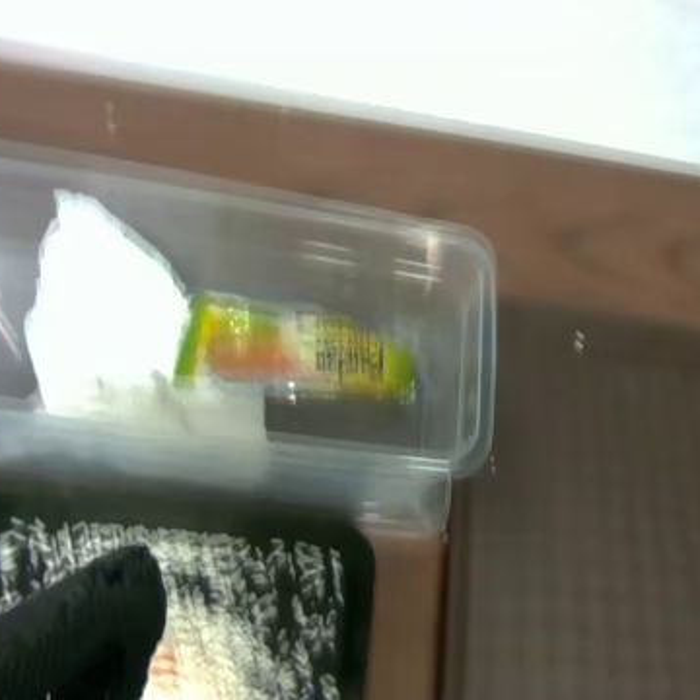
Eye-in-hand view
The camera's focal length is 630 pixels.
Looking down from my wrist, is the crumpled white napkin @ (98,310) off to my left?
Yes.
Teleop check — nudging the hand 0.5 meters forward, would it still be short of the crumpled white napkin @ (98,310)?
No.
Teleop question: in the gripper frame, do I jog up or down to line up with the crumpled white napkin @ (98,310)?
Down.
